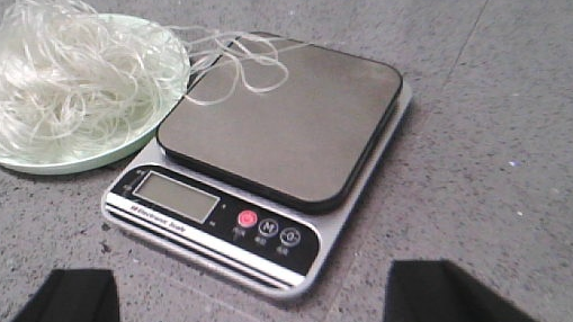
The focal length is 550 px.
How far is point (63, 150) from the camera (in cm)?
39.6
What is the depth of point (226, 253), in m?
0.33
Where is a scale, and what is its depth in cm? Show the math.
Location: (245, 187)
Endpoints: (176, 106), (356, 201)
Size in pixels = sqrt((356 - 176)^2 + (201 - 106)^2) = 204 px
Real size: about 14.1 cm
Depth = focal length * real size / size in pixels = 550 * 14.1 / 204 = 38.0 cm
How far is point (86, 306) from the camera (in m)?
0.10
